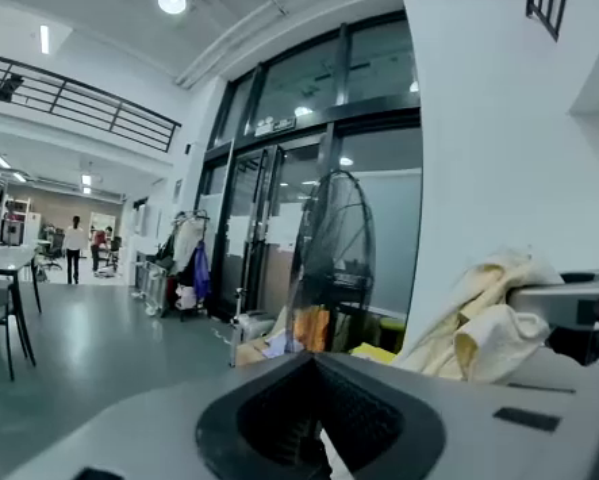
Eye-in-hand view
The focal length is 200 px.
Which of these two is further from the camera: the surface at (477,168), the surface at (138,337)?
The surface at (138,337)
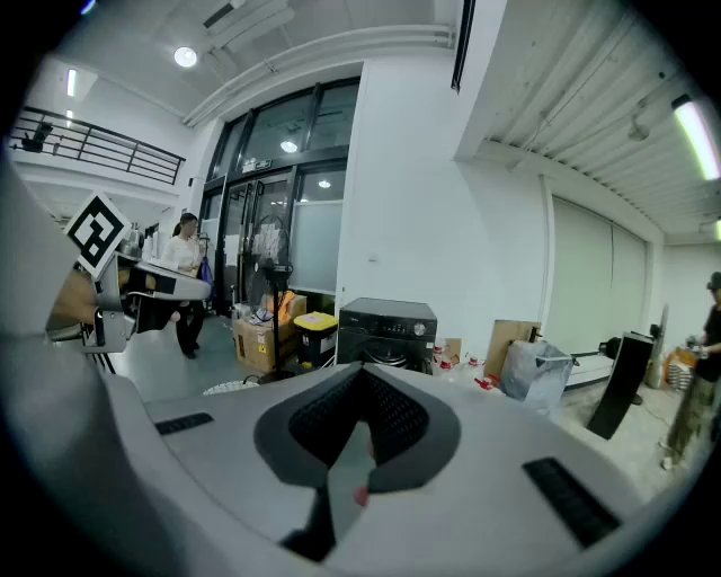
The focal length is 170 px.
Which of these two is further from the camera: the surface at (247,337), the surface at (275,281)?
The surface at (247,337)
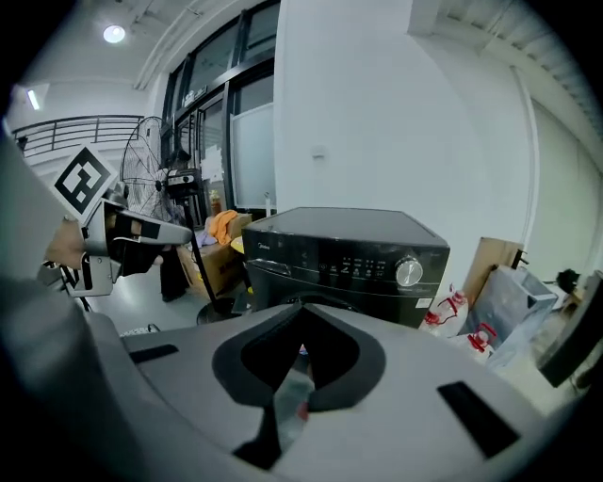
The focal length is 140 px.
Which of these two is further from the camera: the surface at (232,277), the surface at (351,152)?
The surface at (232,277)
